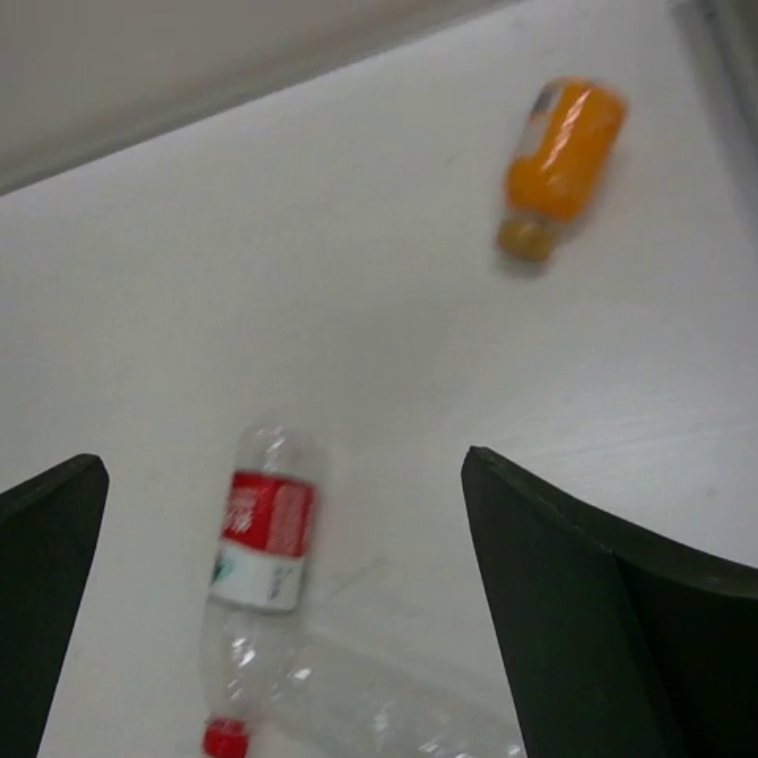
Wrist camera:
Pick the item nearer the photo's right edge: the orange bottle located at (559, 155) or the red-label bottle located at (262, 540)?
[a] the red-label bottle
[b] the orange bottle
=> b
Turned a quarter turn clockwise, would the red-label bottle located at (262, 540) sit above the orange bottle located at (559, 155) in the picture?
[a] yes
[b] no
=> a
